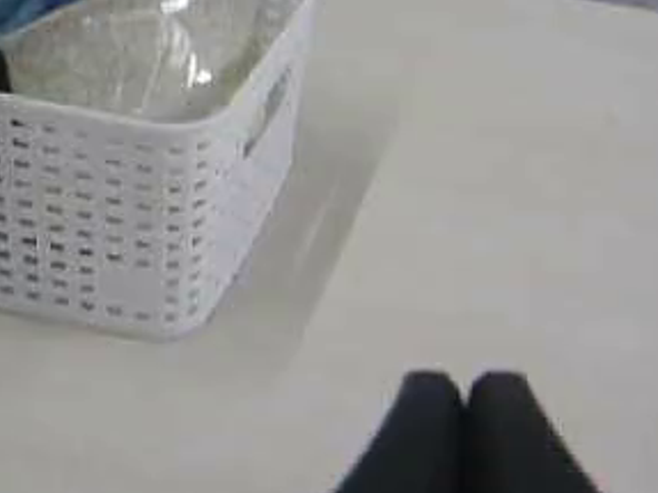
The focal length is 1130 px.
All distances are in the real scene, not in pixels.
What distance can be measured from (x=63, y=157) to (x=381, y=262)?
135 mm

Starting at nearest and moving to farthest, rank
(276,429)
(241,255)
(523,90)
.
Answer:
(276,429) → (241,255) → (523,90)

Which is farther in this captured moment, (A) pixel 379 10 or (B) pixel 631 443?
(A) pixel 379 10

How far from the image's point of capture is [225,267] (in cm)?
41.5

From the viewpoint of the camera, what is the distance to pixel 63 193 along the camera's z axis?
368 millimetres

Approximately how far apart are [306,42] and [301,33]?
18mm

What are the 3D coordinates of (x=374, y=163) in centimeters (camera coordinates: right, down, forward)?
(2.0, -3.6, 49.5)

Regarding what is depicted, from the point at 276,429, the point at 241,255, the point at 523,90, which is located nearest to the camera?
the point at 276,429

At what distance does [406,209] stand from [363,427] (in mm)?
124

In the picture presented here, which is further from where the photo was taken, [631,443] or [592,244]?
[592,244]

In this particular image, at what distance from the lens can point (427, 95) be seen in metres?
0.549

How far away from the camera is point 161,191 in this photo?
0.360m

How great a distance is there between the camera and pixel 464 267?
440mm

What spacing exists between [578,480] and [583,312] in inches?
13.28

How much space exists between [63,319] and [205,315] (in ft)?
0.156

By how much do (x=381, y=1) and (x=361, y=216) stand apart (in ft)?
0.689

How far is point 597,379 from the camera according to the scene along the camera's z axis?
0.394 metres

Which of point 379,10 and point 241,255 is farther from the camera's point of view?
point 379,10

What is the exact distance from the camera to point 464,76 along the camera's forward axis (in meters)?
0.566

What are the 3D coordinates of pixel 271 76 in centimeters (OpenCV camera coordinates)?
(-2.0, -6.0, 40.2)

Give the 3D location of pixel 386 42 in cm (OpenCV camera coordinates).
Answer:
(3.0, -10.8, 59.0)

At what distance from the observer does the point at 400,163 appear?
0.497 meters

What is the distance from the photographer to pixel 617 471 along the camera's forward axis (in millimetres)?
360
